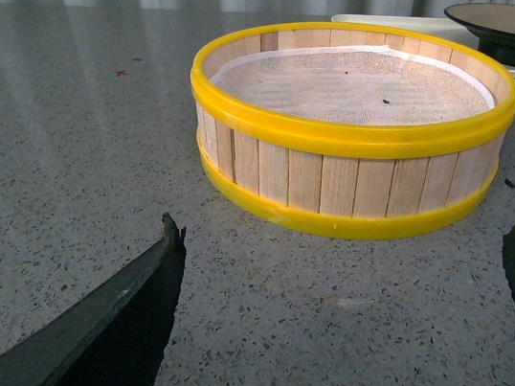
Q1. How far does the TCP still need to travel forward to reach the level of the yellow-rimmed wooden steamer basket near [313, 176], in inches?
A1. 3.4 in

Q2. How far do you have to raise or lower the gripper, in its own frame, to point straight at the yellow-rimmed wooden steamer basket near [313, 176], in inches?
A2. down 1.2 in

